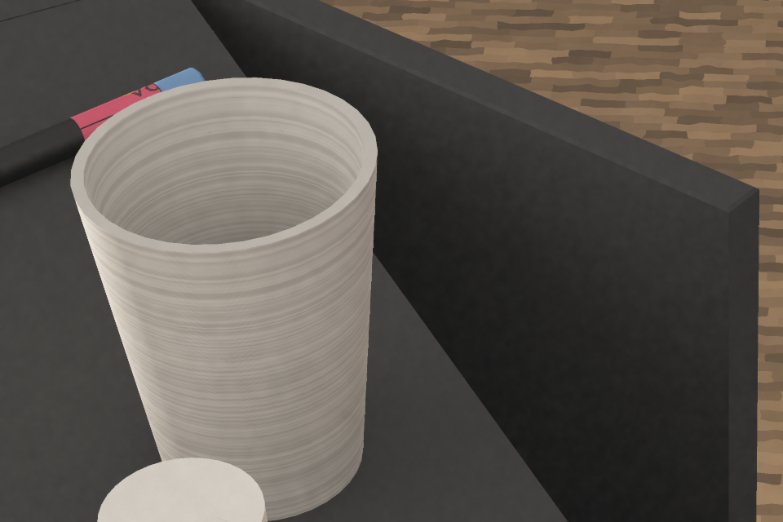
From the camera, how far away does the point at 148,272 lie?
58.9cm

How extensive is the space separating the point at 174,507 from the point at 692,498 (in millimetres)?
360

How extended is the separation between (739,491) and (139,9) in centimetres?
24.2

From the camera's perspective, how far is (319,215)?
0.587 meters

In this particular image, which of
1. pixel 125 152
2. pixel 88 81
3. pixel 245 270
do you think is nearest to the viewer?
pixel 245 270

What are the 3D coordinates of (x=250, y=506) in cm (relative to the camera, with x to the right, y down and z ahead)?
(-2.5, 4.4, 47.0)

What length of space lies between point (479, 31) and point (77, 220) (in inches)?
103.09

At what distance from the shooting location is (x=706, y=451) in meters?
0.789

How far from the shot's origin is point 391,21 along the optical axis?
3.380 meters

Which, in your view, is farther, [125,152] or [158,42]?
[158,42]

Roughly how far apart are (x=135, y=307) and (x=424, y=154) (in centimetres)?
22.9

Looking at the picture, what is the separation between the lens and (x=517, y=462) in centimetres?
65.1

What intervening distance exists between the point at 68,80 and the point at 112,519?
358 mm

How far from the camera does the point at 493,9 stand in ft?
11.106

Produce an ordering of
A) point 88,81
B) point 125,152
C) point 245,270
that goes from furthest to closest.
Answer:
point 88,81
point 125,152
point 245,270

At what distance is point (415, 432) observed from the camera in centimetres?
66.3

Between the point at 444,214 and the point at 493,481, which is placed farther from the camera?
the point at 444,214

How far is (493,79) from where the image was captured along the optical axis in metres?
0.792

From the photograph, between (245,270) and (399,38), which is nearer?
(245,270)

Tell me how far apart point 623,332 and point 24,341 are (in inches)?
7.37

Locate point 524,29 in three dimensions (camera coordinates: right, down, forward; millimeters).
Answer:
(169, -293, 3340)

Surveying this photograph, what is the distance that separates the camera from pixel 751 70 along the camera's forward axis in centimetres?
322.4

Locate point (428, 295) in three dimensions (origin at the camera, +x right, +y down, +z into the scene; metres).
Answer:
(0.012, 0.011, 0.851)
